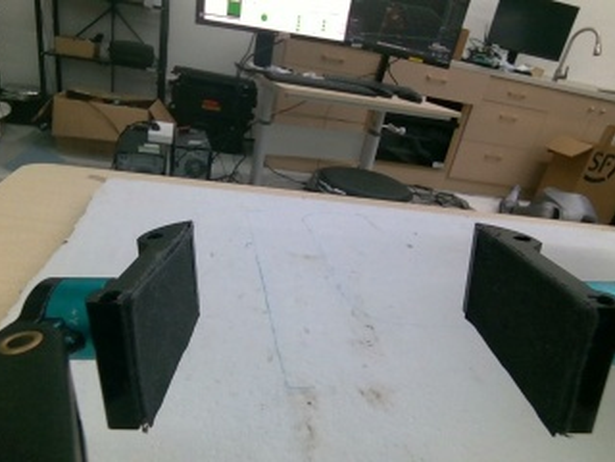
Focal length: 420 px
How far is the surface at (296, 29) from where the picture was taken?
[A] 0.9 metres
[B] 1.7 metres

[B]

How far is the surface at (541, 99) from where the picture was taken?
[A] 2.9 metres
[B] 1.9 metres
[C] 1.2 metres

[A]

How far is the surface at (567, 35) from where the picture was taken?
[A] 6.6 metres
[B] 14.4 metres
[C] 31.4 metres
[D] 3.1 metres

[D]

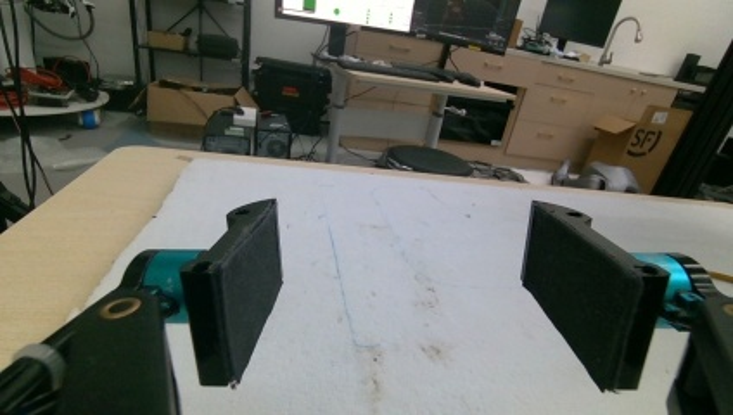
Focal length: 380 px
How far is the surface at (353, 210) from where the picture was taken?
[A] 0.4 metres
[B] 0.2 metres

[A]

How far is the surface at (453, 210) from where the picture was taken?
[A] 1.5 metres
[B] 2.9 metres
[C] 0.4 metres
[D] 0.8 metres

[C]

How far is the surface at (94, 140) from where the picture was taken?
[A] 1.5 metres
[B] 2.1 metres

[B]

